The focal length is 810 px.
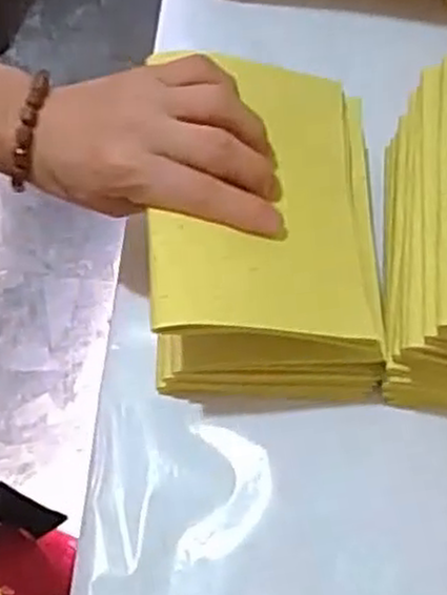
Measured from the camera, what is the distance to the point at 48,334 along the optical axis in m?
1.429

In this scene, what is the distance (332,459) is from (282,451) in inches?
1.11

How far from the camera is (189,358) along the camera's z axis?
0.408m

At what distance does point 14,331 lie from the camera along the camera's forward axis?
143.1 cm

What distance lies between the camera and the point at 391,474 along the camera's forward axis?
1.423 ft

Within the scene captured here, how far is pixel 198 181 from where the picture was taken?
1.229ft

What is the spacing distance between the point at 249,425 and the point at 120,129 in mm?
175

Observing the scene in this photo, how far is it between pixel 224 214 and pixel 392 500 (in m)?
0.181

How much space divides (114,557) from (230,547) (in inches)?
2.44

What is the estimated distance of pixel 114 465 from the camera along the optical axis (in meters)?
0.437

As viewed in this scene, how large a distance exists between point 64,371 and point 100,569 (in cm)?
99.8

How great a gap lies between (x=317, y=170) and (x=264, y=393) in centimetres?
12.5

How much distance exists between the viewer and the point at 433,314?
364 mm

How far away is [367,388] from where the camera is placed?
1.437 feet

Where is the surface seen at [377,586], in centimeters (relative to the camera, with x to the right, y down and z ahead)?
(8.0, 15.1, 41.2)

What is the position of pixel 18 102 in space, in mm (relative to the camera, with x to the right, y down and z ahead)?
(-97, -92, 391)

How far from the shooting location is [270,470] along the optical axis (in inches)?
17.24

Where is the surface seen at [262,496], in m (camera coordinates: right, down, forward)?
(0.021, 0.109, 0.434)
